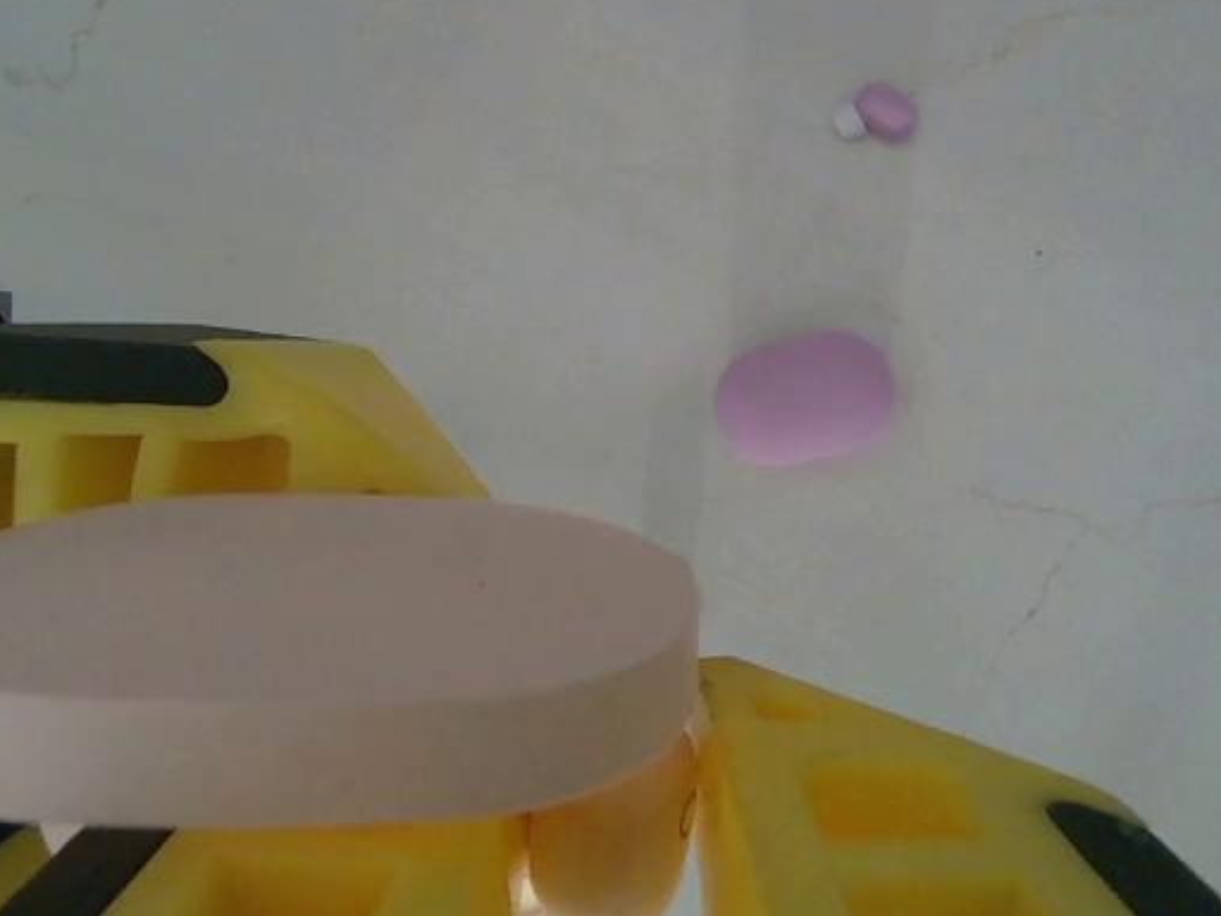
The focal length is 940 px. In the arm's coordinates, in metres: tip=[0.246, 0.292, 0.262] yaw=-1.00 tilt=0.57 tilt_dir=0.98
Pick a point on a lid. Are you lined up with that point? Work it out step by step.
Lid: at (294, 652)
Going straight down, the gripper lands at: (780, 499)
Offset right in the picture: about -0.011 m
Offset up in the picture: about 0.013 m (as if seen from straight overhead; perspective puts the point's pixel below the landing spot)
Picture right, in the arm's axes = (cos(yaw), sin(yaw)) = (cos(-1.00), sin(-1.00)) = (0.540, -0.841)
Picture up, in the arm's axes = (-sin(yaw), cos(yaw)) = (0.841, 0.540)
Move = offset right * picture right + offset up * picture up = -0.011 * (0.540, -0.841) + 0.013 * (0.841, 0.540) = (0.005, 0.016) m
Target = tip + move = (0.246, 0.292) + (0.005, 0.016) = (0.251, 0.308) m
Length of the move = sqrt(0.005^2 + 0.016^2) = 0.017 m
Lined up (within 0.02 m)? 0.017 < 0.02, so yes
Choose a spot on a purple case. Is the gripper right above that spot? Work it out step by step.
Purple case: at (804, 394)
Going straight down, the gripper lands at: (780, 499)
Offset right in the picture: about 0.010 m
Offset up in the picture: about 0.036 m
Picture right, in the arm's axes = (cos(yaw), sin(yaw)) = (cos(-1.00), sin(-1.00)) = (0.540, -0.841)
Picture up, in the arm's axes = (-sin(yaw), cos(yaw)) = (0.841, 0.540)
Move = offset right * picture right + offset up * picture up = 0.010 * (0.540, -0.841) + 0.036 * (0.841, 0.540) = (0.036, 0.011) m
Target = tip + move = (0.246, 0.292) + (0.036, 0.011) = (0.282, 0.303) m
Length of the move = sqrt(0.036^2 + 0.011^2) = 0.038 m
Lined up (within 0.02 m)? 0.038 >= 0.02, so no
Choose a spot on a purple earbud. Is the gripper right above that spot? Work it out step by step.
Purple earbud: at (883, 110)
Going straight down, the gripper lands at: (780, 499)
Offset right in the picture: about 0.036 m
Offset up in the picture: about 0.132 m
Picture right, in the arm's axes = (cos(yaw), sin(yaw)) = (cos(-1.00), sin(-1.00)) = (0.540, -0.841)
Picture up, in the arm's axes = (-sin(yaw), cos(yaw)) = (0.841, 0.540)
Move = offset right * picture right + offset up * picture up = 0.036 * (0.540, -0.841) + 0.132 * (0.841, 0.540) = (0.130, 0.041) m
Target = tip + move = (0.246, 0.292) + (0.130, 0.041) = (0.376, 0.333) m
Length of the move = sqrt(0.130^2 + 0.041^2) = 0.136 m
Lined up (within 0.02 m)? 0.136 >= 0.02, so no
